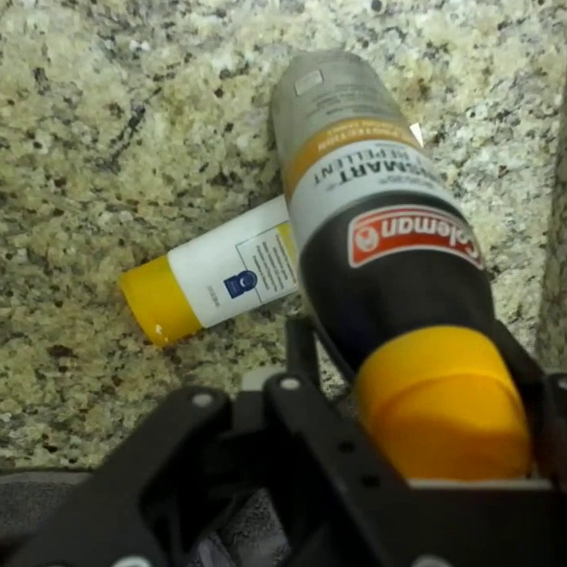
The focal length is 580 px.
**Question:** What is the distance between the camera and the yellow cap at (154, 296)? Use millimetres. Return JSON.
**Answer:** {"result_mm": 268}

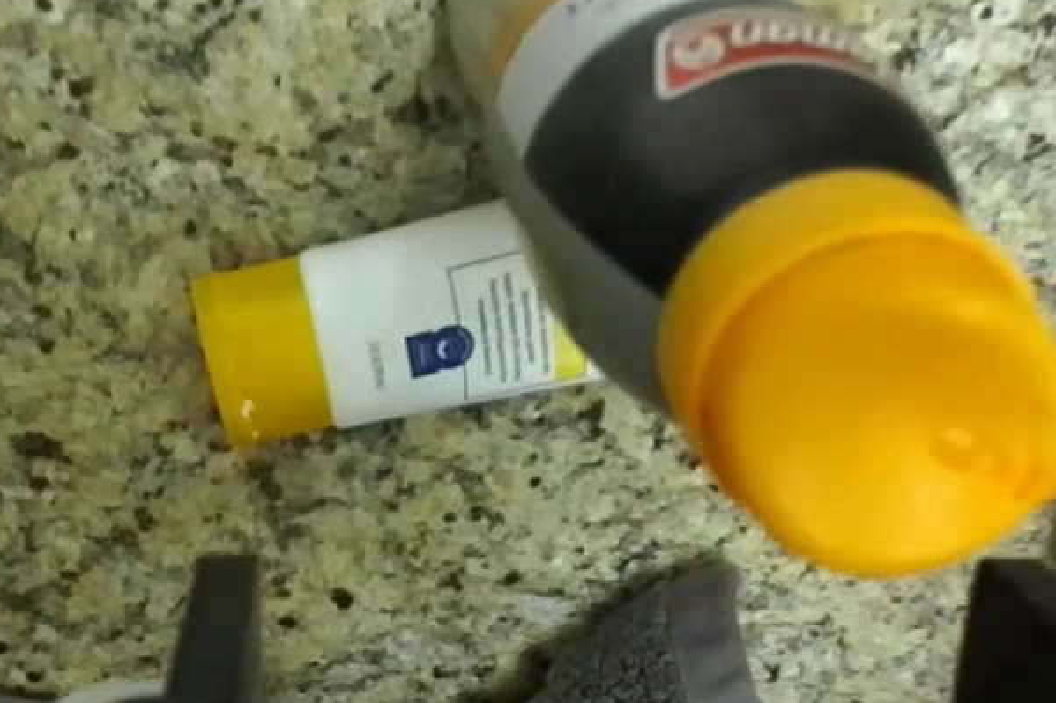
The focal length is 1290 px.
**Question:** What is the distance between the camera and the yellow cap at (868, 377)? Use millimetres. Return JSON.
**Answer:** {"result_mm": 112}

